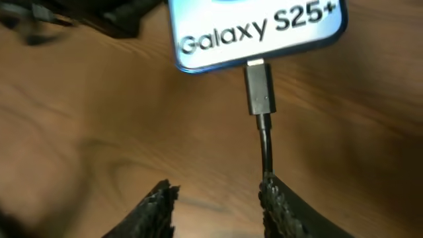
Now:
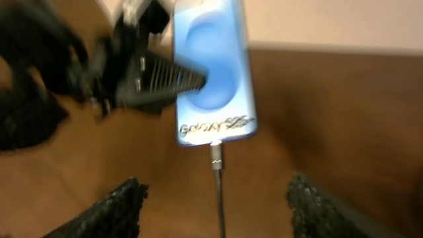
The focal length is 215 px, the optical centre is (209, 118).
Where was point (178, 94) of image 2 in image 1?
out of view
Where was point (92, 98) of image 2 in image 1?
out of view
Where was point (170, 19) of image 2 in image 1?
out of view
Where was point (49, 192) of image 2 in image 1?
[27, 143]
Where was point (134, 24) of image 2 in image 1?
out of view
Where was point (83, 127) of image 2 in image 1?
[61, 68]
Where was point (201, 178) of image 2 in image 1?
[202, 133]
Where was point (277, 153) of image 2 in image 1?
[301, 104]
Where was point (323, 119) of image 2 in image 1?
[366, 61]
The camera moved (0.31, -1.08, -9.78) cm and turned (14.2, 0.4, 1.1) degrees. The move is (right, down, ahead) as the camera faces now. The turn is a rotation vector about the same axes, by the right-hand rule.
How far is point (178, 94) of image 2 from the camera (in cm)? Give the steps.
In image 1: out of view, so can't triangulate
Depth by eye ≈ 20.2 cm
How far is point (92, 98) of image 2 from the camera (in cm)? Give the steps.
In image 1: out of view, so can't triangulate
Depth by eye ≈ 20.3 cm
